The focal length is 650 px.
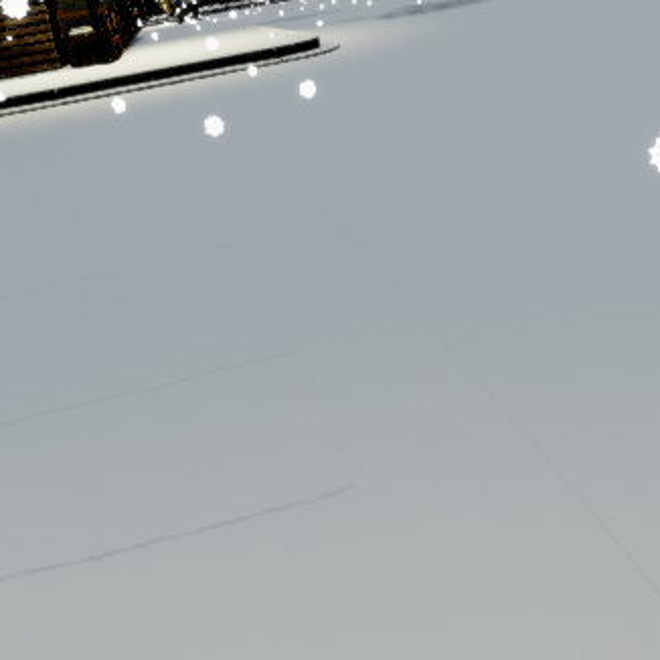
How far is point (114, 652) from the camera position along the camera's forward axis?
1.40 metres

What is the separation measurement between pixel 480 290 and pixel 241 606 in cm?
175

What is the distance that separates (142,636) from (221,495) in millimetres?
469

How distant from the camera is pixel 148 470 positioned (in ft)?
6.45

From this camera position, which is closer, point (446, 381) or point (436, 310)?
point (446, 381)

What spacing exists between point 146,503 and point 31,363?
1.24 m

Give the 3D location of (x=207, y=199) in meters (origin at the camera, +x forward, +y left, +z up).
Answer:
(4.71, 0.88, 0.92)

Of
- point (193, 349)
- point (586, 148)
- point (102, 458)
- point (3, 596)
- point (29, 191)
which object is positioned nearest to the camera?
point (3, 596)

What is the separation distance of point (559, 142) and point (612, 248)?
1.97 meters

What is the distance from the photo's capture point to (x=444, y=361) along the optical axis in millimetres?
2269

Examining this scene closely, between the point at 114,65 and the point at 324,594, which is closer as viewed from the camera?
the point at 324,594

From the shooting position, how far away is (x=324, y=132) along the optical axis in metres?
6.21

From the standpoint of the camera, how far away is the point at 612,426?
1860 mm

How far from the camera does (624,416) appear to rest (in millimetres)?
1892

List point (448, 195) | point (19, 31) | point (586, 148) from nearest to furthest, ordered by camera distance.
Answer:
point (448, 195), point (586, 148), point (19, 31)

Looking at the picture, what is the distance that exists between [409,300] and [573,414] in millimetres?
985

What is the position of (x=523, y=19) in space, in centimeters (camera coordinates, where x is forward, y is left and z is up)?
(1313, -375, 601)

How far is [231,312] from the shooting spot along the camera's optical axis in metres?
2.89

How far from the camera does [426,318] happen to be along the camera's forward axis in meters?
2.59

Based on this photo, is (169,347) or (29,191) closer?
(169,347)

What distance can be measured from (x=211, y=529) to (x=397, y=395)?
76cm

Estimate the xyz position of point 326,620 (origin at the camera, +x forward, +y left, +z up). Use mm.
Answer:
(1409, 7, -652)

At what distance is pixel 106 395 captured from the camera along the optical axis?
241 centimetres
